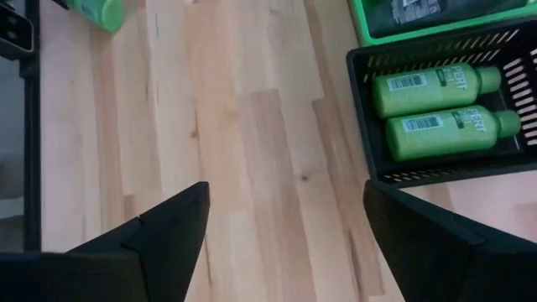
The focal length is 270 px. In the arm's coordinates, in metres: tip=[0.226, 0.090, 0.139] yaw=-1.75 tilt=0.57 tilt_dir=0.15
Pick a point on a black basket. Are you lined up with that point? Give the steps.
Black basket: at (498, 44)
Going straight down, the gripper lands at: (310, 197)
Error right in the picture ≈ 0.158 m
Error up in the picture ≈ 0.124 m
Picture right, in the arm's axes = (cos(yaw), sin(yaw)) = (cos(-1.75), sin(-1.75)) = (-0.178, -0.984)
Picture up, in the arm's axes = (-sin(yaw), cos(yaw)) = (0.984, -0.178)
Move = error right × picture right + error up × picture up = 0.158 × (-0.178, -0.984) + 0.124 × (0.984, -0.178) = (0.094, -0.178) m
Goal = tip + move = (0.226, 0.090) + (0.094, -0.178) = (0.320, -0.088) m
Distance to move = √(0.094² + (-0.178)²) = 0.201 m
Lined up (within 0.02 m)? 0.201 ≥ 0.02, so no
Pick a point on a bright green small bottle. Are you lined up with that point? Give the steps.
Bright green small bottle: at (103, 12)
Going straight down, the gripper lands at: (310, 197)
Error right in the picture ≈ -0.215 m
Error up in the picture ≈ 0.197 m
Picture right, in the arm's axes = (cos(yaw), sin(yaw)) = (cos(-1.75), sin(-1.75)) = (-0.178, -0.984)
Picture up, in the arm's axes = (-sin(yaw), cos(yaw)) = (0.984, -0.178)
Move = error right × picture right + error up × picture up = -0.215 × (-0.178, -0.984) + 0.197 × (0.984, -0.178) = (0.232, 0.176) m
Goal = tip + move = (0.226, 0.090) + (0.232, 0.176) = (0.458, 0.266) m
Distance to move = √(0.232² + 0.176²) = 0.291 m
Lined up (within 0.02 m)? 0.291 ≥ 0.02, so no
